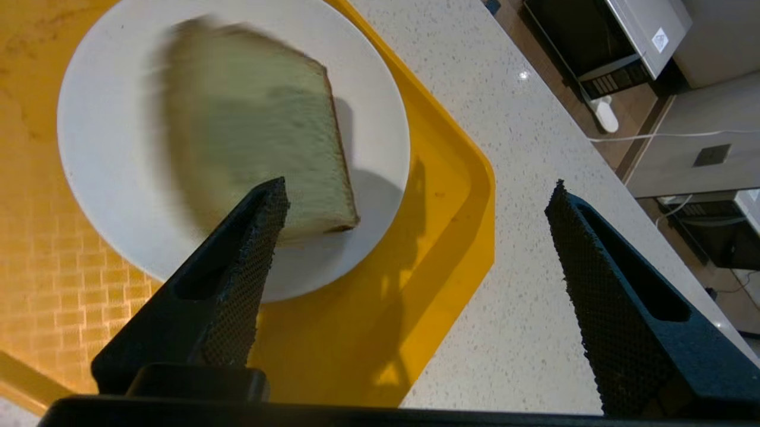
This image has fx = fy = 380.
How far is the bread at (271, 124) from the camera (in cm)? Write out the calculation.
Physical span ≈ 9.5 cm
Edges: (169, 147), (334, 111)
Span in pixels = √((334 − 169)² + (147 − 111)²) = 169 px
Distance from the camera = focal length × physical span ÷ span in pixels = 380 × 9.5 ÷ 169 = 21.4 cm
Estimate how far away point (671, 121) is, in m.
1.650
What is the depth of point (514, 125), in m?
0.343
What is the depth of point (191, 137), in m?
0.208
